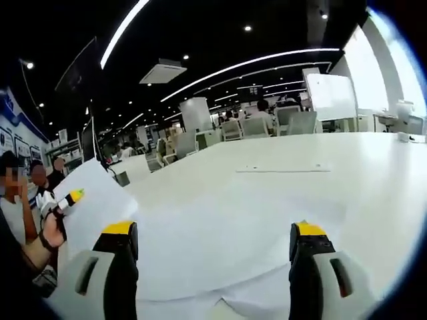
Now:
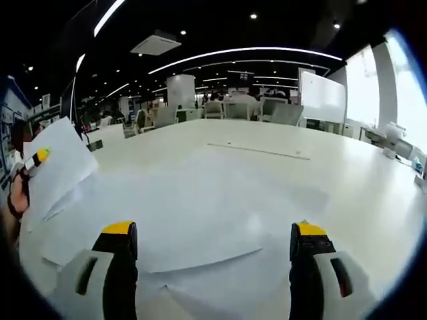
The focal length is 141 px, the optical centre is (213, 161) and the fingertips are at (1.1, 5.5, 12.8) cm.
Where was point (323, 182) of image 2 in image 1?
[344, 193]
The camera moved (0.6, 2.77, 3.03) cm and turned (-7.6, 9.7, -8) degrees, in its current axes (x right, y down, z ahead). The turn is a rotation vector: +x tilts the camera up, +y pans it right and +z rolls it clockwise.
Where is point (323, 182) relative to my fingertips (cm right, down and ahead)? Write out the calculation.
In image 1: (344, 193)
Lens distortion: too large to triangulate
Depth by eye ≈ 19.7 cm
Right of the camera ≈ 20.0 cm
Down from the camera ≈ 3.8 cm
From the fingertips = (right, down, depth) - fingertips = (20.0, 3.8, 19.7) - (1.1, 5.5, 12.8) = (18.9, -1.7, 6.9) cm
Would the fingertips close on that exact spot? no
